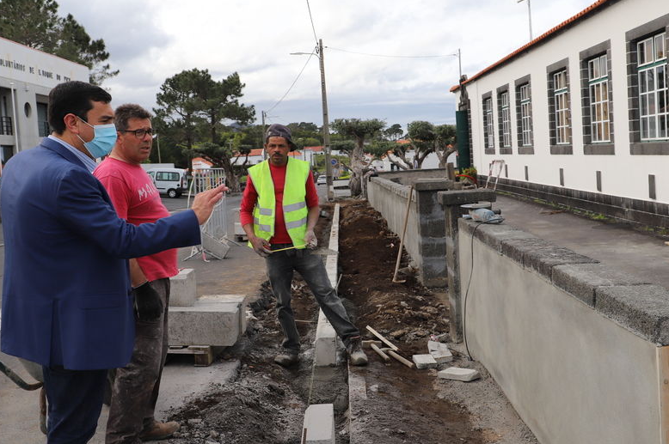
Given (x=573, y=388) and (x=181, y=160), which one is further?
(x=181, y=160)

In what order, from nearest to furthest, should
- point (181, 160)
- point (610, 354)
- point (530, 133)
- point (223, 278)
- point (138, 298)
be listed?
point (610, 354) < point (138, 298) < point (223, 278) < point (530, 133) < point (181, 160)

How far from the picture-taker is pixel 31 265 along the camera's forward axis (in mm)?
2840

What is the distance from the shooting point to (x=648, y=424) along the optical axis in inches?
93.4

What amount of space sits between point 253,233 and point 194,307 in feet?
2.68

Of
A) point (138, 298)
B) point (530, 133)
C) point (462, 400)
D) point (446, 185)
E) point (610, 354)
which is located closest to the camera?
point (610, 354)

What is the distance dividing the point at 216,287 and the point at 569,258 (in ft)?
22.3

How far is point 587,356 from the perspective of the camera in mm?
2902

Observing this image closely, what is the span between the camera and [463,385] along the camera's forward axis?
5028 millimetres

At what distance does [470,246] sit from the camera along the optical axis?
5484mm

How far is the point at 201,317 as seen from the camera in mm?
5729

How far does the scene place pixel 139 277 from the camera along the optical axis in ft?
12.8

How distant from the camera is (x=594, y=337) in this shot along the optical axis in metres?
2.82

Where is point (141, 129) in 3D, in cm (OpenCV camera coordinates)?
(-114, -55, 404)

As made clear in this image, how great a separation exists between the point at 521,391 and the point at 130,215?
2.54 metres

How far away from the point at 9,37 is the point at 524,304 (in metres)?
50.4

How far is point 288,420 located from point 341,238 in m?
10.3

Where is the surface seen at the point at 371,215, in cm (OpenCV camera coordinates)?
(96, -18, 1797)

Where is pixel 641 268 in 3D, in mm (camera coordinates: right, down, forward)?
(3657, 552, 8094)

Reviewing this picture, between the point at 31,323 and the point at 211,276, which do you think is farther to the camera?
the point at 211,276

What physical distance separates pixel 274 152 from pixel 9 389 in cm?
276

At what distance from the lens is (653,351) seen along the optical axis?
229 cm
